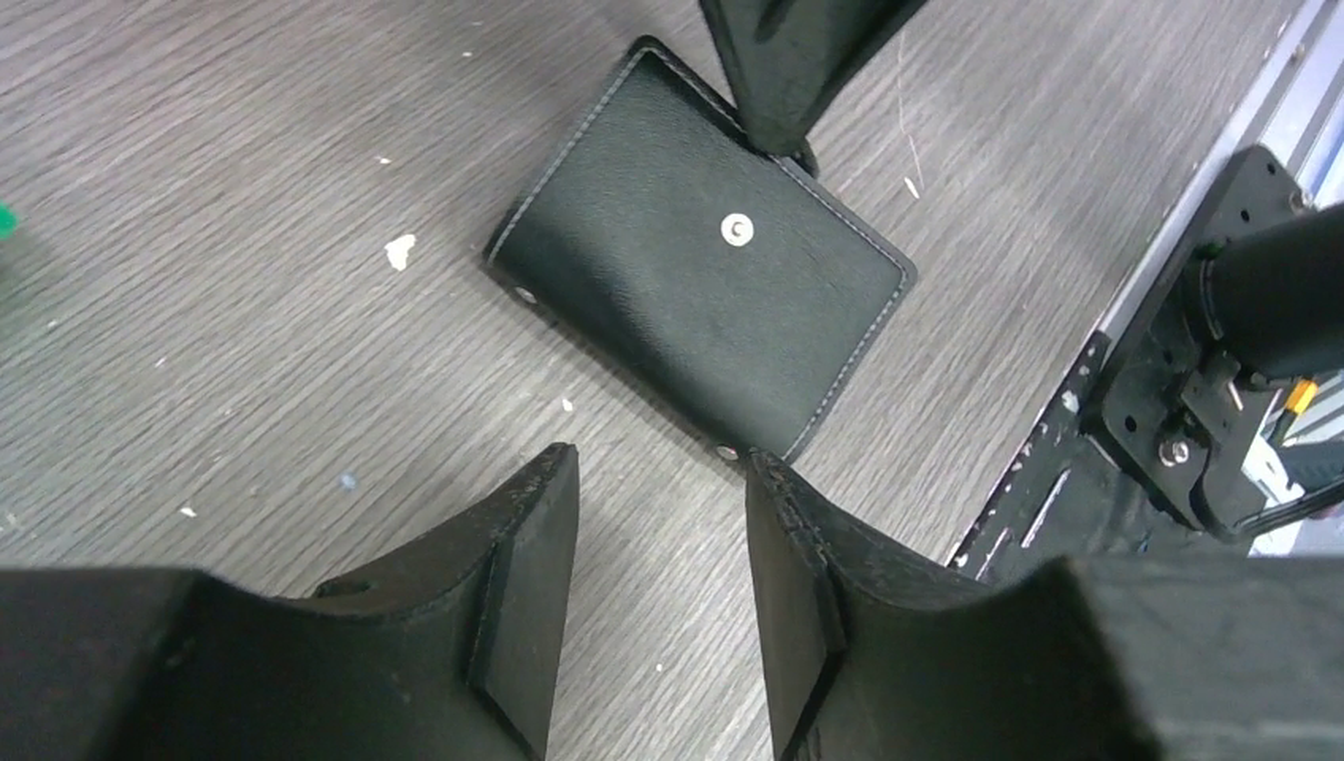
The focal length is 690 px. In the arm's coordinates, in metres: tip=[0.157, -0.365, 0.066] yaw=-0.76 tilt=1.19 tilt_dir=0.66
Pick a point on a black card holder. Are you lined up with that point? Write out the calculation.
Black card holder: at (674, 238)
Where the gripper would land if it went straight down: (601, 495)
Offset right in the image ≈ 0.009 m
Offset up in the image ≈ 0.065 m
Image right, in the arm's axes = (cos(yaw), sin(yaw)) = (cos(-0.76), sin(-0.76)) = (0.725, -0.689)
Image up, in the arm's axes = (-sin(yaw), cos(yaw)) = (0.689, 0.725)
Move = offset right * image right + offset up * image up = 0.009 * (0.725, -0.689) + 0.065 * (0.689, 0.725) = (0.051, 0.041) m
Goal = tip + move = (0.157, -0.365) + (0.051, 0.041) = (0.208, -0.324) m
Distance to move = sqrt(0.051^2 + 0.041^2) = 0.065 m
Lined up (within 0.02 m)? 0.065 >= 0.02, so no
